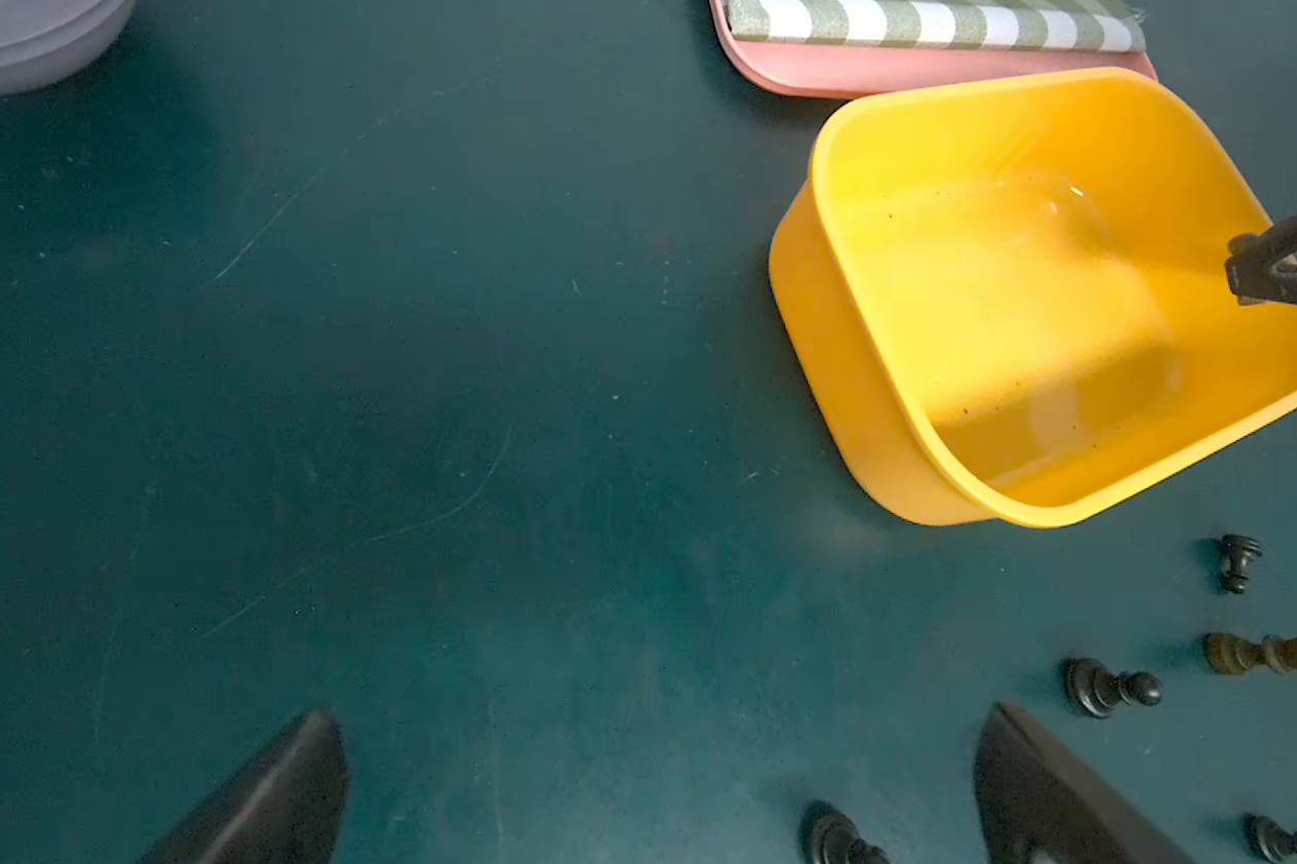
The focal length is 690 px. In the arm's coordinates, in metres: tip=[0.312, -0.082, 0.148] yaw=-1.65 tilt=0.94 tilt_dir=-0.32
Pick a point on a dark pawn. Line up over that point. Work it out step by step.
Dark pawn: at (1230, 654)
Spot straight below the gripper: (523, 735)
Error right in the image ≈ 0.300 m
Error up in the image ≈ 0.025 m
Image right, in the arm's axes = (cos(yaw), sin(yaw)) = (cos(-1.65), sin(-1.65)) = (-0.079, -0.997)
Image up, in the arm's axes = (-sin(yaw), cos(yaw)) = (0.997, -0.079)
Move = error right × image right + error up × image up = 0.300 × (-0.079, -0.997) + 0.025 × (0.997, -0.079) = (0.001, -0.301) m
Goal = tip + move = (0.312, -0.082) + (0.001, -0.301) = (0.313, -0.383) m
Length of the move = √(0.001² + (-0.301)²) = 0.301 m
Lined up before the move (within 0.02 m)? 0.301 ≥ 0.02, so no
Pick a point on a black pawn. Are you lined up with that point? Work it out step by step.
Black pawn: at (1093, 688)
Spot straight below the gripper: (523, 735)
Error right in the image ≈ 0.220 m
Error up in the image ≈ 0.012 m
Image right, in the arm's axes = (cos(yaw), sin(yaw)) = (cos(-1.65), sin(-1.65)) = (-0.079, -0.997)
Image up, in the arm's axes = (-sin(yaw), cos(yaw)) = (0.997, -0.079)
Move = error right × image right + error up × image up = 0.220 × (-0.079, -0.997) + 0.012 × (0.997, -0.079) = (-0.005, -0.220) m
Goal = tip + move = (0.312, -0.082) + (-0.005, -0.220) = (0.307, -0.302) m
Length of the move = √((-0.005)² + (-0.220)²) = 0.220 m
Lined up (within 0.02 m)? 0.220 ≥ 0.02, so no
